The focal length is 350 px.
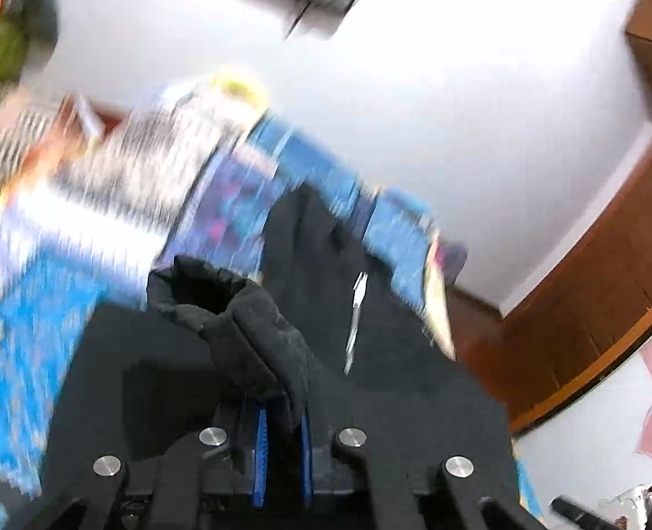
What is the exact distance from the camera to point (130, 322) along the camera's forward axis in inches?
11.27

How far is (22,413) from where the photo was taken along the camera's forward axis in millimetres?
183

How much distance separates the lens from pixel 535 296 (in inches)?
77.57

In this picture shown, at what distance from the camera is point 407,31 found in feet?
3.614

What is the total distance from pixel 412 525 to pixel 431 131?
156.5cm

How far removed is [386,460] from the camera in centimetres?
6.8

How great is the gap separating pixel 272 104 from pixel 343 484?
1.415m

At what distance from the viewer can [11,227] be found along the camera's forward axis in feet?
0.930

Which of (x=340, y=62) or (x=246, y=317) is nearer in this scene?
(x=246, y=317)

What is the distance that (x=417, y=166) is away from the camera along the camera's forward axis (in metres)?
1.520

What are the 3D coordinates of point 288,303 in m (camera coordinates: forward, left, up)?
(0.346, 0.038, -0.038)

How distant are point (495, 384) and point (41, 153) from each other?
2.104 m

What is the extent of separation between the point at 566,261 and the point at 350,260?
2076 mm

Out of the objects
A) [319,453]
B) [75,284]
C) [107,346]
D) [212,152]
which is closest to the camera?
[319,453]

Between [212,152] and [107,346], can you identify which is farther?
[212,152]

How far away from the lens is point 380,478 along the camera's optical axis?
62 mm

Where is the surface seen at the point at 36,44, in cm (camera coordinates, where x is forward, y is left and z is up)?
(83.2, 116.8, 97.7)

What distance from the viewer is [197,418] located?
0.791 feet

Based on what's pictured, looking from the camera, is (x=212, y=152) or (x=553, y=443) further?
(x=553, y=443)

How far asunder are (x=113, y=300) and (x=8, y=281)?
0.438ft

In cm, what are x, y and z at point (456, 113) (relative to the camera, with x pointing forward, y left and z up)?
(134.7, -59.0, 66.5)

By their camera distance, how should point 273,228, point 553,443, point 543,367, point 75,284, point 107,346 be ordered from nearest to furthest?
1. point 107,346
2. point 75,284
3. point 273,228
4. point 553,443
5. point 543,367

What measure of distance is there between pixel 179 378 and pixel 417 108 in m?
1.414
